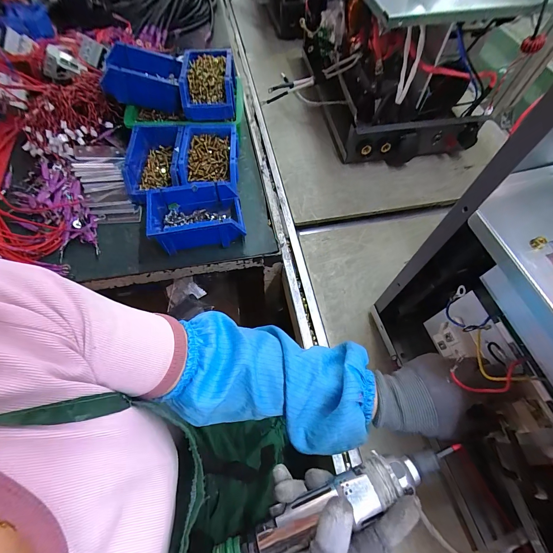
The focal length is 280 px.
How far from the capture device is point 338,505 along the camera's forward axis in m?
0.217

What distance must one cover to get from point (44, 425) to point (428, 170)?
77.5 cm

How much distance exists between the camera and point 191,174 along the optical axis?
0.557 meters

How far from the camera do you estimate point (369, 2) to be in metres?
0.517

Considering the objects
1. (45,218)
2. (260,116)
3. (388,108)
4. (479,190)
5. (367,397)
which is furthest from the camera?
(260,116)

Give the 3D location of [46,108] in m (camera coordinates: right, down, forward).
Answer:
(-0.448, -0.327, 0.547)

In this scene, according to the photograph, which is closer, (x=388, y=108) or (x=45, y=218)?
(x=45, y=218)

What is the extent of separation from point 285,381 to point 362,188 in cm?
50.2

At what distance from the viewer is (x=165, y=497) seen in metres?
0.221

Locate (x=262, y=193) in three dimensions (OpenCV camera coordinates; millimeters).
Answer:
(-30, -180, 607)

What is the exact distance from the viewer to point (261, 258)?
1.733 feet

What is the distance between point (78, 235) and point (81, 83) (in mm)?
329

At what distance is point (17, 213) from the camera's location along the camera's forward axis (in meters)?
0.530

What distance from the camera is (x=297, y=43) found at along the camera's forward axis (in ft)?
3.047

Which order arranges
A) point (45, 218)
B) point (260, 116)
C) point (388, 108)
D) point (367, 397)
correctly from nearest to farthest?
point (367, 397)
point (45, 218)
point (388, 108)
point (260, 116)

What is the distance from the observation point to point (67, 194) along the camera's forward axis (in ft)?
1.774

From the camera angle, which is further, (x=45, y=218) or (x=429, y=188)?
(x=429, y=188)

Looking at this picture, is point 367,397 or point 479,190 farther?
point 367,397

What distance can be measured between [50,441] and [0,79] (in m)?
0.755

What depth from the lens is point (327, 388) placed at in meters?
0.293

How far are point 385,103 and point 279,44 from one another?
51.7cm

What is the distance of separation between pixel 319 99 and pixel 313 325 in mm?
625

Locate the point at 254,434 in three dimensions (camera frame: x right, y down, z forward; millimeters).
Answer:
(-41, 291, 518)
